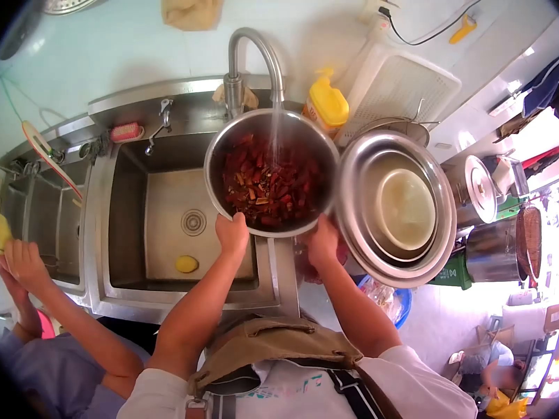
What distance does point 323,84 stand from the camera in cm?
51.4

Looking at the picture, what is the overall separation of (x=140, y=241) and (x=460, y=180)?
173.8cm

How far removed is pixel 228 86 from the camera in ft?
1.564

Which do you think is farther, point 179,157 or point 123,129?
point 179,157

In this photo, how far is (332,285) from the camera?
43.2cm

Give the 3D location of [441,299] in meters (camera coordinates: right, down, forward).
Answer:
(1.554, 0.897, 1.522)

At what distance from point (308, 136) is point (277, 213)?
0.751 ft

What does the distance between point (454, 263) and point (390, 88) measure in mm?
1422

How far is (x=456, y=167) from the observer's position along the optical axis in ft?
3.422

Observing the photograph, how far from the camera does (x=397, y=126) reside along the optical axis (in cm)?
61.5

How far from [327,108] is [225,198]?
0.353 metres

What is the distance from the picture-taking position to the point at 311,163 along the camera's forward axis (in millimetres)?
594

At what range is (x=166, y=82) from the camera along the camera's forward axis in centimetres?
48.7

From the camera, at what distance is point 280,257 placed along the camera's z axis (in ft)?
1.974

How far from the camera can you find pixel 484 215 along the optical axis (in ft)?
2.958

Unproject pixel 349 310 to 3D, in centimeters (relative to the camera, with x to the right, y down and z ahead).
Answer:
(14.3, 21.1, 39.6)

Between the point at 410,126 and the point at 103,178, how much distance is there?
108.5cm

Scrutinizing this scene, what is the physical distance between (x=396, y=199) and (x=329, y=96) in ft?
1.277

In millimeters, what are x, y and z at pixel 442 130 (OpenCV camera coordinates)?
(1220, -594, 1196)
